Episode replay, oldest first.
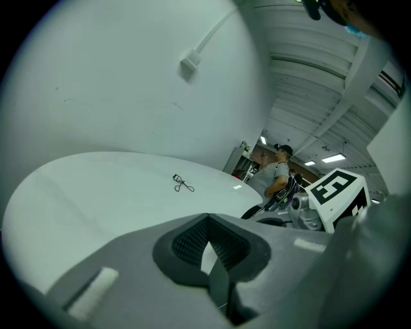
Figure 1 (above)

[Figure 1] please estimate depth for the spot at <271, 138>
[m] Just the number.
3.818
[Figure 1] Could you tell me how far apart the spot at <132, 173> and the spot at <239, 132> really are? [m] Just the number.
1.159
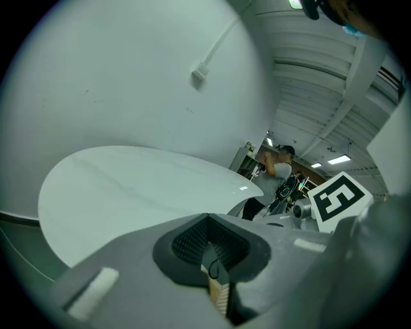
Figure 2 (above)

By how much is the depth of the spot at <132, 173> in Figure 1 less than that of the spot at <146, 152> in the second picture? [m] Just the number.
0.172
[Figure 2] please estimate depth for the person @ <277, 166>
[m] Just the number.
1.052
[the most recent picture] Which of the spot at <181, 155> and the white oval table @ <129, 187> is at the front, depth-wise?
white oval table @ <129, 187>
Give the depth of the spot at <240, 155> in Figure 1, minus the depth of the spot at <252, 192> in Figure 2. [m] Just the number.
0.569
